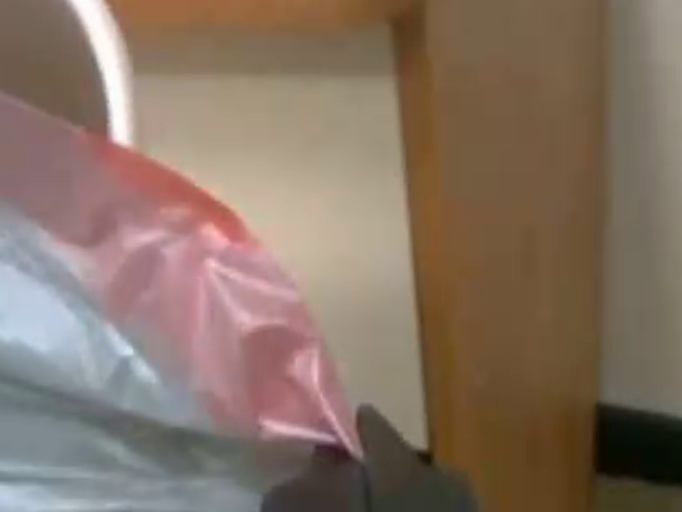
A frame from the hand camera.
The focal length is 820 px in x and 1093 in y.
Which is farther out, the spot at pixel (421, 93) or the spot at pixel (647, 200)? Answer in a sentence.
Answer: I'd go with the spot at pixel (647, 200).
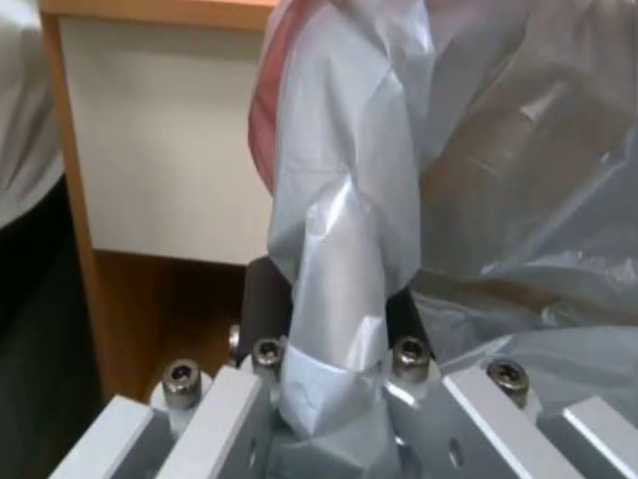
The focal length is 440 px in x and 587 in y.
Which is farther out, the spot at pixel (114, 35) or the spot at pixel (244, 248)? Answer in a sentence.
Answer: I'd go with the spot at pixel (244, 248).
